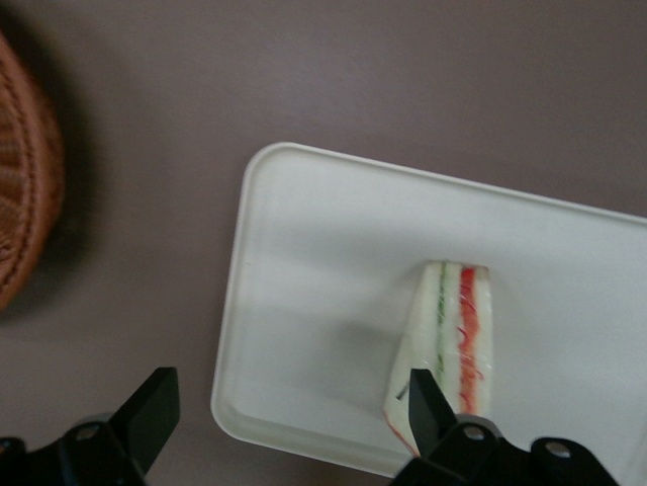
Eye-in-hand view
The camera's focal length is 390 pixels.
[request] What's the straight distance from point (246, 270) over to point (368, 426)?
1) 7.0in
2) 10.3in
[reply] 1) 7.0in
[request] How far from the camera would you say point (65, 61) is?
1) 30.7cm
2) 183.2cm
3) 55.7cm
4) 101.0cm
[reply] 1) 30.7cm
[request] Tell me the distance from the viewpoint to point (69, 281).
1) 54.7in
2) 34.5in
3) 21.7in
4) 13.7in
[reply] 4) 13.7in
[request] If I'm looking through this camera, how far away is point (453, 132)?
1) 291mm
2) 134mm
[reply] 1) 291mm
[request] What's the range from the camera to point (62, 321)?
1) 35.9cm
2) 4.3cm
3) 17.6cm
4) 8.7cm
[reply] 1) 35.9cm
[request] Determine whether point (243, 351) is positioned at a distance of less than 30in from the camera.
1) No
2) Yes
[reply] 2) Yes
